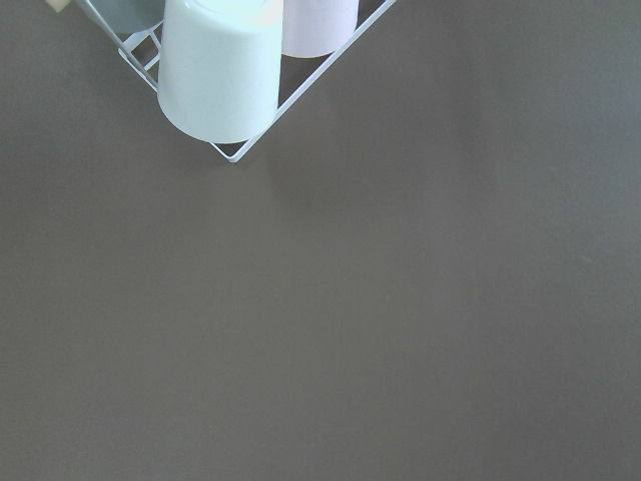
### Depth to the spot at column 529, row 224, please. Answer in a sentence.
The range from the camera to the spot at column 529, row 224 is 377 mm.

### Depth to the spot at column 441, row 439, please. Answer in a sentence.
The range from the camera to the spot at column 441, row 439 is 364 mm.

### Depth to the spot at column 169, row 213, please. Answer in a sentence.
The range from the camera to the spot at column 169, row 213 is 375 mm.

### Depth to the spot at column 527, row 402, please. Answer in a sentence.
The range from the camera to the spot at column 527, row 402 is 367 mm.

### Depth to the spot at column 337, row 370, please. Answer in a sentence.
The range from the camera to the spot at column 337, row 370 is 368 mm.

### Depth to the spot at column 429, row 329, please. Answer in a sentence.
The range from the camera to the spot at column 429, row 329 is 371 mm.

